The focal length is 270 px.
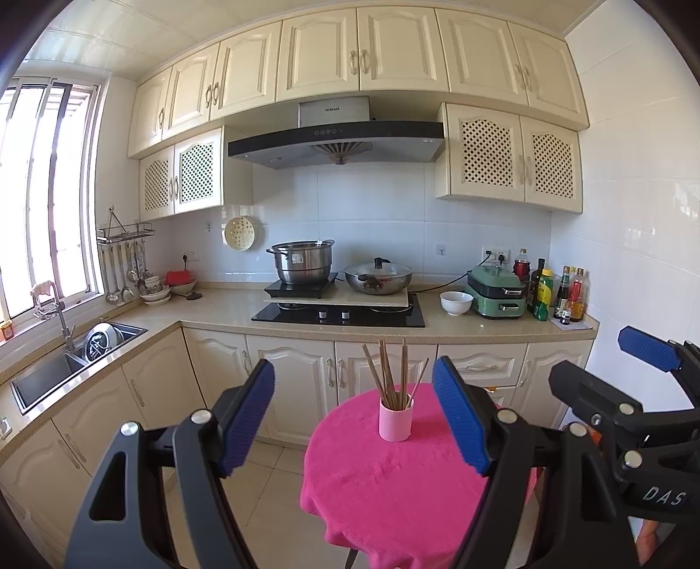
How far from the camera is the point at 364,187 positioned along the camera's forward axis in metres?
1.388

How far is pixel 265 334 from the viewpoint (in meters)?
1.075

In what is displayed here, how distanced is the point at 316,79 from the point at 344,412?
1253 mm

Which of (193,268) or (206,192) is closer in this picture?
(206,192)

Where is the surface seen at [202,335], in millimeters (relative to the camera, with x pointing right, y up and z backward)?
(-718, -205, -1143)

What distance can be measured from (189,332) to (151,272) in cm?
70.8

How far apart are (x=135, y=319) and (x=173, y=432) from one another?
1537 mm

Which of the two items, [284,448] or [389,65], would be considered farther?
[284,448]

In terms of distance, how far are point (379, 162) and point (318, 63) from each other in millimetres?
639

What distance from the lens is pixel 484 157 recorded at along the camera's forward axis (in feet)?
3.176

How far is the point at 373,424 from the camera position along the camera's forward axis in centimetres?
64.9

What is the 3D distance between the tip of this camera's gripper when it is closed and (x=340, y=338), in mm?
905

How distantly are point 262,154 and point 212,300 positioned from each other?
2.854 ft

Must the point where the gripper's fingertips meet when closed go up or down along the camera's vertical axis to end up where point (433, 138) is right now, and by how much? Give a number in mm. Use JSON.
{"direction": "up", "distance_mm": 594}

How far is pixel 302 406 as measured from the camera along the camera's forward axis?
117.4 cm

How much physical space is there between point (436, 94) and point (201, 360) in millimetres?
1648

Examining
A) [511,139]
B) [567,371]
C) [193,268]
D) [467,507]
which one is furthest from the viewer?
[193,268]

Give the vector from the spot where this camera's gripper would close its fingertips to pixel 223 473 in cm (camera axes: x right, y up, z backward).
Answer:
(-4.0, -2.2, 6.7)

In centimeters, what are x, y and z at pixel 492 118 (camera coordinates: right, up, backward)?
(63.1, 78.4, -89.8)

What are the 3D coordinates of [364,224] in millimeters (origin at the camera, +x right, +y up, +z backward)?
(66, 378, -1447)

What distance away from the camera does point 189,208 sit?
4.066 feet

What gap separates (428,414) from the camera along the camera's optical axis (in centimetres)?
67.3

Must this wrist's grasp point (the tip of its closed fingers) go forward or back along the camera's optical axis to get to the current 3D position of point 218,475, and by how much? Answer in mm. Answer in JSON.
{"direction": "back", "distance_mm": 68}

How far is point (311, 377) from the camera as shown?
1.110m

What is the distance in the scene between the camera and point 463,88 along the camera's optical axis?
0.787 metres

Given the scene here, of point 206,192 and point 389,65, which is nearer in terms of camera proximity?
point 389,65

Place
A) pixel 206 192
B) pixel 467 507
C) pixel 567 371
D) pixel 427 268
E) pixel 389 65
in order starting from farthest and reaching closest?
pixel 427 268, pixel 206 192, pixel 389 65, pixel 467 507, pixel 567 371
